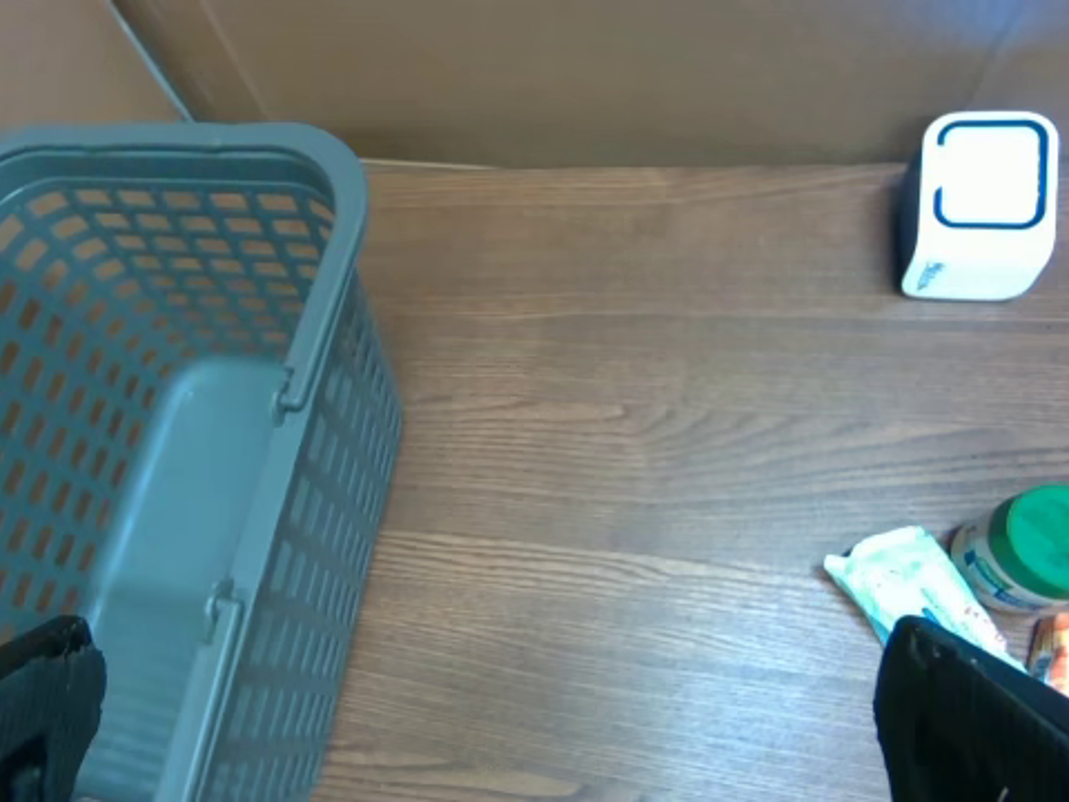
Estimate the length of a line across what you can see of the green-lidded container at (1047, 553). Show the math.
Physical size: about 6.6 cm
Opposite edges: (1029, 490), (1057, 602)
Apparent size = sqrt((1057 - 1029)^2 + (602 - 490)^2) = 115 px
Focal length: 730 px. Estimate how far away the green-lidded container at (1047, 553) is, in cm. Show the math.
Distance from the camera = focal length * physical size / apparent size = 730 * 6.6 / 115 = 41.9 cm
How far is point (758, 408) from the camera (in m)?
0.58
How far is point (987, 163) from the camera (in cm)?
53.7
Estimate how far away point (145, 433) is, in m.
0.65
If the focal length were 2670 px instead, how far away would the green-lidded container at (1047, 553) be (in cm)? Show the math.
Distance from the camera = focal length * physical size / apparent size = 2670 * 6.6 / 115 = 153.2 cm
